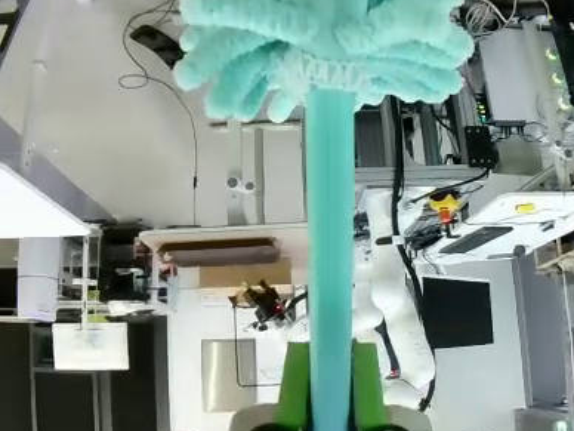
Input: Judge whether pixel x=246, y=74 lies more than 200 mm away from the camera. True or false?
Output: false
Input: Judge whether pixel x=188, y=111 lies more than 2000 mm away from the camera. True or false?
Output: true
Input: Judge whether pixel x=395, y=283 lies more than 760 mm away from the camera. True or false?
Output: true
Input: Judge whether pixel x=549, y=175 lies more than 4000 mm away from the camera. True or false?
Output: false
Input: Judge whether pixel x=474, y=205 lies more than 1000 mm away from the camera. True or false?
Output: true
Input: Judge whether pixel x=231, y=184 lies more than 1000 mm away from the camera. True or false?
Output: true
